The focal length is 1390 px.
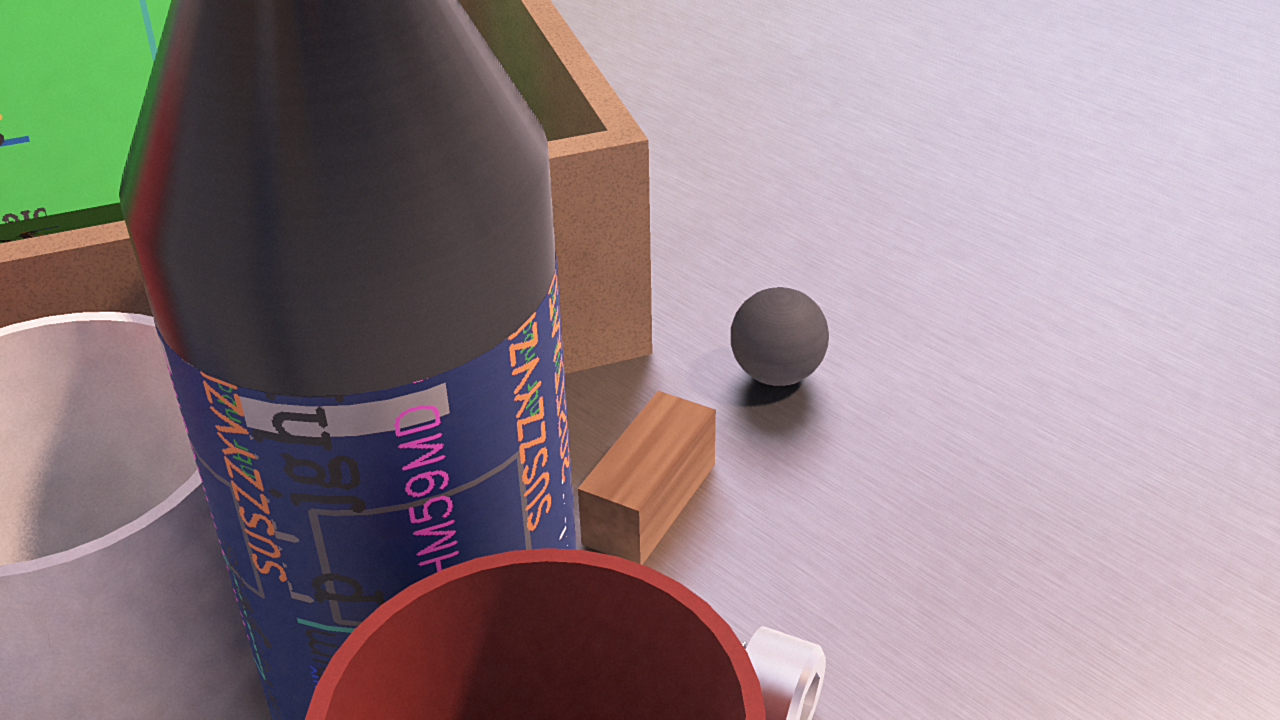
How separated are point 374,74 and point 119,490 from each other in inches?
7.62

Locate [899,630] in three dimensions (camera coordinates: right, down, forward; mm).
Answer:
(64, 66, 342)

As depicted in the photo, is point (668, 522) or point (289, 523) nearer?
point (289, 523)

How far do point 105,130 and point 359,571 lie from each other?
0.743 feet

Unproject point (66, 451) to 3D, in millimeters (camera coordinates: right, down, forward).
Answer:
(-139, 22, 338)

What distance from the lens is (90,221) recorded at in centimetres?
42.7

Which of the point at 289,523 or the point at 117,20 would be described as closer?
the point at 289,523

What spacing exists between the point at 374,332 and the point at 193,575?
0.331 ft

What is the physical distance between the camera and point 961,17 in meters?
0.611

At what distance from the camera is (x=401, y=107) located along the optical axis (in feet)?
0.655

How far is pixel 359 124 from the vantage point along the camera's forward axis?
7.77 inches

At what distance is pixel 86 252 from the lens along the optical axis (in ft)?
1.141

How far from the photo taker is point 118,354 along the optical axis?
32.4 cm

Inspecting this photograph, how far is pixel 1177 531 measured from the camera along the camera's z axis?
1.201ft

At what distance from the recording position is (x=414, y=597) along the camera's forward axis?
0.230 m

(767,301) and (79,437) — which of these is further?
(767,301)

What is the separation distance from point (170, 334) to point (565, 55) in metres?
0.227
